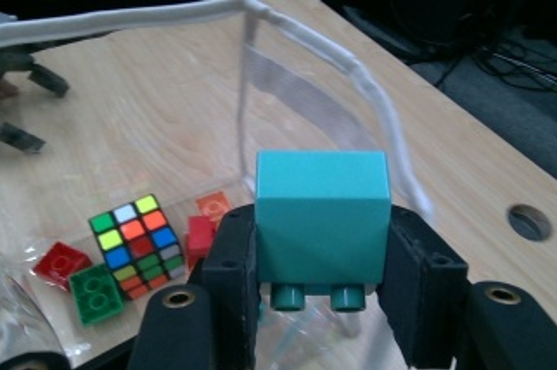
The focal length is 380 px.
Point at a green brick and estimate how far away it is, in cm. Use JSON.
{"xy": [97, 293], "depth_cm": 30.1}
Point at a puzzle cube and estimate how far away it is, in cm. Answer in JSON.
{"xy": [135, 241], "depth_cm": 29.1}
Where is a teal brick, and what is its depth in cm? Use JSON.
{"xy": [322, 211], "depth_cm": 9.2}
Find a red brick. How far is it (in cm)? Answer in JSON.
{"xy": [61, 261], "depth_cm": 31.7}
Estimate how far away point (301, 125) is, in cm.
46.3
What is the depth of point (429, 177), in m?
0.432
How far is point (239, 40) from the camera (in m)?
0.556
